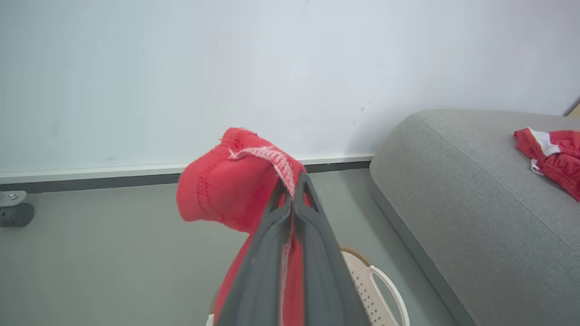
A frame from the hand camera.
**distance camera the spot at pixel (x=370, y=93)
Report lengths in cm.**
roughly 61.7cm

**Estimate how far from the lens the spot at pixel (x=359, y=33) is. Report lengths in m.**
roughly 0.496m

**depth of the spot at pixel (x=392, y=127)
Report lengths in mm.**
roughly 736mm

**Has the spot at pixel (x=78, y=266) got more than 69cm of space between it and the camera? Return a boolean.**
false

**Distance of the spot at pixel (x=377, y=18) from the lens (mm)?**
roughly 484mm

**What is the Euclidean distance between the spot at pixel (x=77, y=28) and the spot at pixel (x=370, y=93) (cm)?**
roughly 65.9cm

